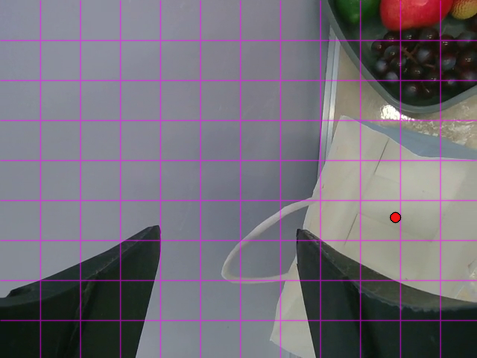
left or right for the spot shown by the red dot right
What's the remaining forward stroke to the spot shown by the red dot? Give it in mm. 173 mm
